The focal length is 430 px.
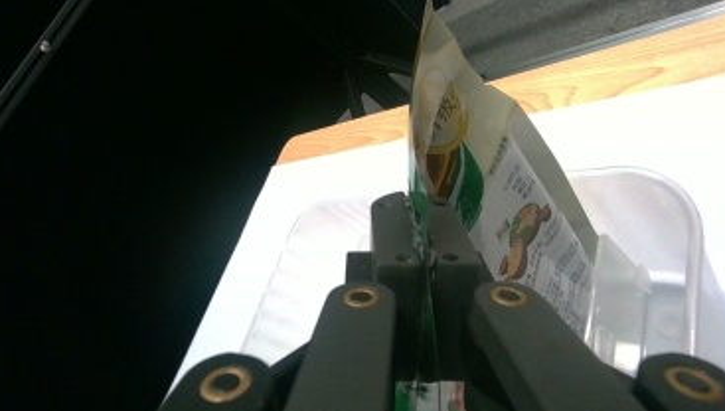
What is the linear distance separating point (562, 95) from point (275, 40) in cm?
117.1

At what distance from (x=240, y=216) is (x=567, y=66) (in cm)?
106.8

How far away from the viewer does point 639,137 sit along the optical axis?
24.4 centimetres

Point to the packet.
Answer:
(506, 204)

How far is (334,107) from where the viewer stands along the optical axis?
1.481 meters

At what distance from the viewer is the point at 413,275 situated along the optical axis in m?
0.079

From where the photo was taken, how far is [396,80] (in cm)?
158.0

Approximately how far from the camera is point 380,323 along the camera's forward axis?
0.065m

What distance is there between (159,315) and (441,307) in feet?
3.926

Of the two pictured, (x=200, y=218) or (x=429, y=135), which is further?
(x=200, y=218)

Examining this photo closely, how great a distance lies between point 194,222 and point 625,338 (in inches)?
44.83

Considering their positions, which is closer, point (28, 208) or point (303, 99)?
point (28, 208)

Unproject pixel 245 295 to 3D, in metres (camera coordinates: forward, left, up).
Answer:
(0.502, 0.135, -0.105)

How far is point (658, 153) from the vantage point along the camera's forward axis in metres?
0.231

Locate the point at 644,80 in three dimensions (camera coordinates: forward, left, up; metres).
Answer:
(0.276, -0.186, 0.083)

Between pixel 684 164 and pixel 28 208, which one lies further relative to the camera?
pixel 28 208

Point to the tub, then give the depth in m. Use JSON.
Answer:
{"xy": [666, 226], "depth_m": 0.153}

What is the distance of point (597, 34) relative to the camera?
45.12 inches

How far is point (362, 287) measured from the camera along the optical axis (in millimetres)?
73
